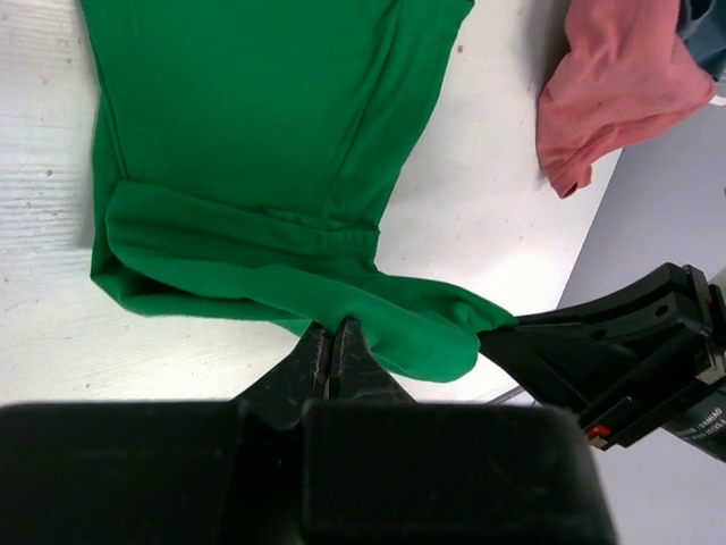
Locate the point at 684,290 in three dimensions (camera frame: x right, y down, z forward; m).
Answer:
(0.175, 0.007, 0.233)

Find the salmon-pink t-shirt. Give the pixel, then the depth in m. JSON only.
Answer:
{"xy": [618, 80], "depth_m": 0.378}

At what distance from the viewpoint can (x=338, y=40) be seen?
275mm

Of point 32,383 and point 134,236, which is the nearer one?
point 134,236

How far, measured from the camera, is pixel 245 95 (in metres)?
0.255

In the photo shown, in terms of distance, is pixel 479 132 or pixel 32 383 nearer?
pixel 32 383

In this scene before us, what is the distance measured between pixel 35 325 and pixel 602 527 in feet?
0.958

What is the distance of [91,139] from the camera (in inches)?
8.76

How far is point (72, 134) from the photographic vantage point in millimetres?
217

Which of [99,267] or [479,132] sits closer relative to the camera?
[99,267]

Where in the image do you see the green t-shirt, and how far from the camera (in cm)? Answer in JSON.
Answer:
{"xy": [261, 125], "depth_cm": 26.9}

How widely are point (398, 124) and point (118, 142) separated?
19.1 centimetres

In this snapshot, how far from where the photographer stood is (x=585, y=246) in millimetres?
733

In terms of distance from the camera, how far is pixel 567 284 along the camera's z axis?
0.767m

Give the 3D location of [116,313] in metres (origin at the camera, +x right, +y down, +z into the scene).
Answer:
(-0.147, 0.023, 0.273)

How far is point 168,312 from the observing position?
9.55 inches

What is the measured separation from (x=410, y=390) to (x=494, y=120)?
1.057 feet

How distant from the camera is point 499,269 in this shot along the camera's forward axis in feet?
1.805

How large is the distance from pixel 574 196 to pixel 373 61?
0.404 m
